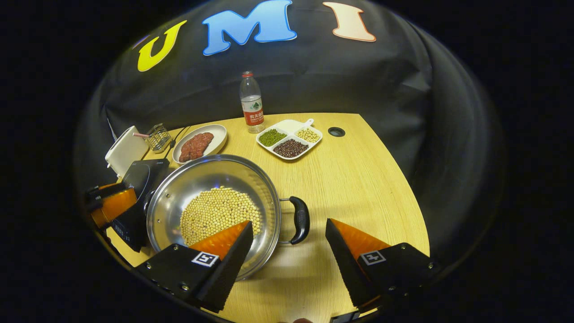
Q: distance from camera to pixel column 177, row 231?
A: About 20.5 cm
Q: In this picture, how far from the camera is pixel column 383, row 253?
A: About 6.2 cm
Q: Estimate how far from the lens pixel column 267, row 71 is.
A: About 40.5 cm
Q: What is the Euclidean distance between pixel column 395, row 148 and pixel column 177, row 231?
A: About 87.5 cm
Q: which is nearer, pixel column 395, row 148 or pixel column 257, row 96
A: Pixel column 257, row 96
Q: I'd like the distance from the camera to pixel column 298, row 192.
A: About 28.9 cm
Q: Range to pixel column 202, row 76?
A: About 38.2 cm
Q: Taking depth into account, what's the distance between pixel column 202, row 76 and pixel column 257, row 96?
A: About 29.9 cm
